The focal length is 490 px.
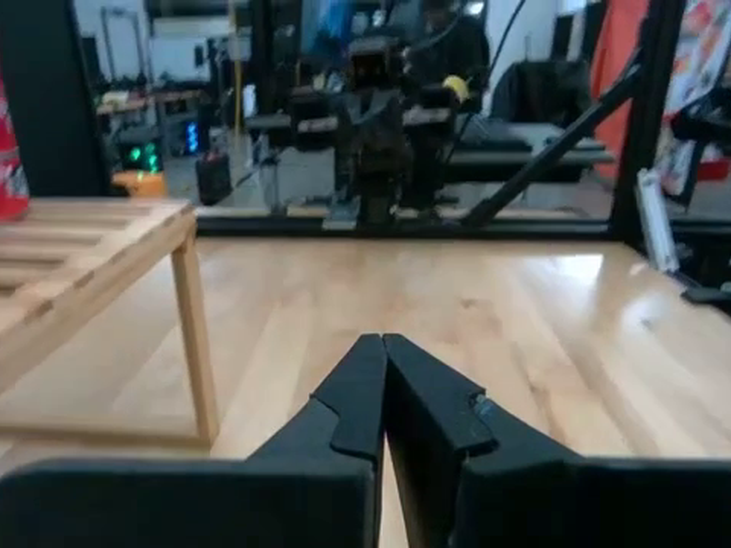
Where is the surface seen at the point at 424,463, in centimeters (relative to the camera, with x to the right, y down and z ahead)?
(0.9, 2.9, 7.6)

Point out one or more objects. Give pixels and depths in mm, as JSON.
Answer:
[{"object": "shelf", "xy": [73, 261], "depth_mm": 194}, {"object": "worktop", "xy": [532, 350], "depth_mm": 457}]

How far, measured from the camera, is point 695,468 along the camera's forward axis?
3.6 centimetres

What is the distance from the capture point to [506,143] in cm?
111.6

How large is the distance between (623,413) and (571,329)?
131mm

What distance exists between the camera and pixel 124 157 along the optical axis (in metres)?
4.860

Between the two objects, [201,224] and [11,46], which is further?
[11,46]

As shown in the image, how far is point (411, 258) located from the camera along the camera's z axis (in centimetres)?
68.5

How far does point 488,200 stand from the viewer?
2.427 feet

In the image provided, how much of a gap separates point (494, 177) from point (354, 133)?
0.654 m

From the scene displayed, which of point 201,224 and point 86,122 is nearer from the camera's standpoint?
point 201,224

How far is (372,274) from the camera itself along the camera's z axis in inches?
24.61

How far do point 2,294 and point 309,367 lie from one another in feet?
0.937

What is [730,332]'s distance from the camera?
492 millimetres

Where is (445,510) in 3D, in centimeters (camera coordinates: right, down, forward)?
(1.1, 3.2, 6.6)

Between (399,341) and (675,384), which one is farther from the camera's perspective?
(675,384)

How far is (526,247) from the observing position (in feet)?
2.384

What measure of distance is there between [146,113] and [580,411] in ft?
17.914
